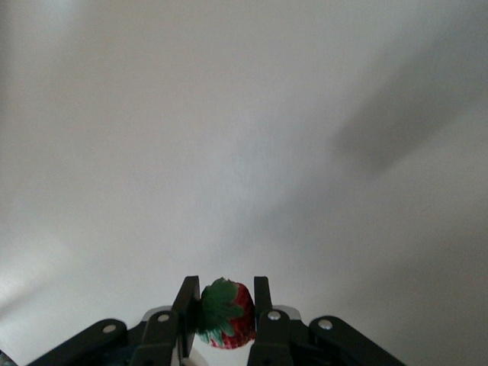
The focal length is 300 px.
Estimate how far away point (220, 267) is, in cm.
34.7
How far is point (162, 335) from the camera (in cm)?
10.4
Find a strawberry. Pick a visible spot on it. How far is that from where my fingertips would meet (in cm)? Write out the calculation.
Where the fingertips would meet: pixel (226, 291), depth: about 16.4 cm
Strawberry: pixel (226, 327), depth: about 14.8 cm
Ahead = object depth - fingertip depth = 14.8 - 16.4 = -1.6 cm
Right of the fingertips: about 0.1 cm
Down from the fingertips: about 1.3 cm
Distance = sqrt(ahead^2 + right^2 + down^2) = sqrt((-1.6)^2 + 0.1^2 + 1.3^2) = 2.1 cm
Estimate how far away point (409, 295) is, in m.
0.265
